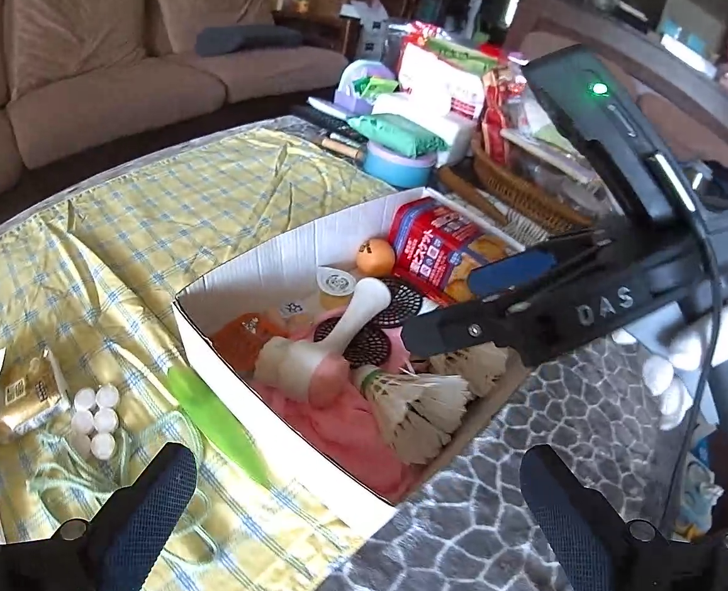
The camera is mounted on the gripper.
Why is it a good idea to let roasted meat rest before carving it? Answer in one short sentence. Resting lets the juices settle back into the meat so it stays moist.
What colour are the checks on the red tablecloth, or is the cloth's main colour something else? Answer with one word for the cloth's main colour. Yellow
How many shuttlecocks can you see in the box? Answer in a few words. Two shuttlecocks.
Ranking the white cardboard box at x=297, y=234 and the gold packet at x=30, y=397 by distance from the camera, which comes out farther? The white cardboard box.
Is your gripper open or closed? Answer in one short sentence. Your question is about my gripper, and it is open.
